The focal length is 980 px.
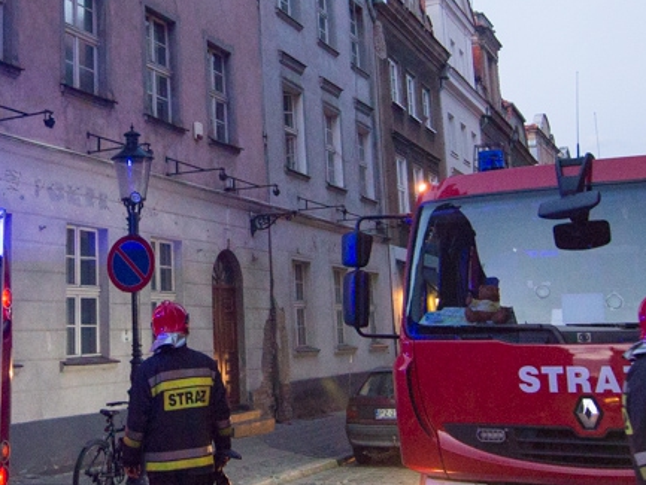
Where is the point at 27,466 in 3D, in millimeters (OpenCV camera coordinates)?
(-3585, 2706, 11692)

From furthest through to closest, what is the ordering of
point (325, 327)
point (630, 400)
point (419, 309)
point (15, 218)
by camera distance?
1. point (325, 327)
2. point (15, 218)
3. point (419, 309)
4. point (630, 400)

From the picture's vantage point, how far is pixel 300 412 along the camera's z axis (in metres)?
19.7

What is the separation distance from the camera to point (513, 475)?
5.28 m

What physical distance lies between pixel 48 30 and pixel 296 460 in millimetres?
6789

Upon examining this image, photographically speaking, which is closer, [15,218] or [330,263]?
[15,218]

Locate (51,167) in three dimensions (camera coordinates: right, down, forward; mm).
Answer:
(-3583, -978, 12513)

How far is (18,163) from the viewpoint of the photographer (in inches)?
469

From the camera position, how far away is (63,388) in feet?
40.6

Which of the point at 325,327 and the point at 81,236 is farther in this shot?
the point at 325,327

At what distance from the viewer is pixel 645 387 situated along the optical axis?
14.5 ft

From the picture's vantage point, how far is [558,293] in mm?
5570

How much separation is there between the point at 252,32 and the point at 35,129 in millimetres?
7767

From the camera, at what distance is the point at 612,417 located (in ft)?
16.7

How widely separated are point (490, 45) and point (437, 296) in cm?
3928

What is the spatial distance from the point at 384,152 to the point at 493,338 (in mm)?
20759

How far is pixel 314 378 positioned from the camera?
20.6m

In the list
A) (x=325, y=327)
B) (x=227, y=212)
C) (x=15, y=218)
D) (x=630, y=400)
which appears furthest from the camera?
(x=325, y=327)

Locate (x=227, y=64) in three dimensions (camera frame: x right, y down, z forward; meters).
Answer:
(-1.80, -3.33, 18.07)

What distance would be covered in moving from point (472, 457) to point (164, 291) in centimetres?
1009

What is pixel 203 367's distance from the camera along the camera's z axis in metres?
6.18

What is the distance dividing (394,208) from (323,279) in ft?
19.0

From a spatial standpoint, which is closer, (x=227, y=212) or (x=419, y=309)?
(x=419, y=309)
